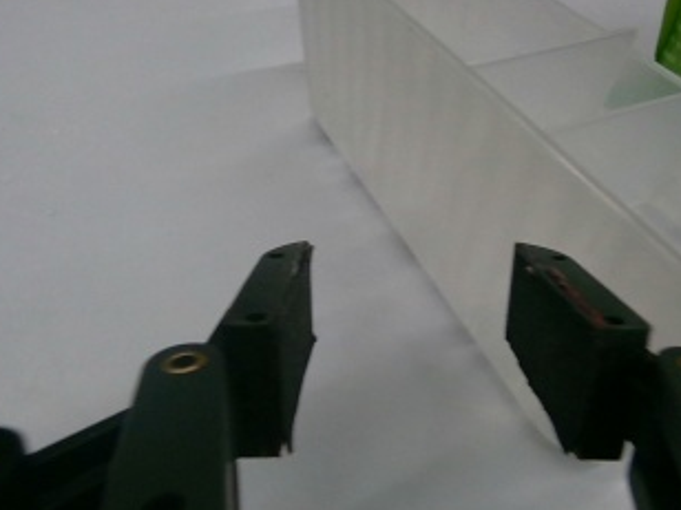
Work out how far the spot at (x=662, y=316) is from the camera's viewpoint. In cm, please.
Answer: The depth is 8.2 centimetres.
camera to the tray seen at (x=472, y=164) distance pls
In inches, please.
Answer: Around 5.3 inches.
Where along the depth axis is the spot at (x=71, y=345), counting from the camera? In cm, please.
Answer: Roughly 16.7 centimetres.
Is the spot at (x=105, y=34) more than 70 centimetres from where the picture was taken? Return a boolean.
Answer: False
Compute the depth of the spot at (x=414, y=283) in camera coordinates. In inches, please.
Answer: Around 7.4 inches.
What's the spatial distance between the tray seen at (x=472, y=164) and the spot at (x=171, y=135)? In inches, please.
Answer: My estimate is 6.4 inches.
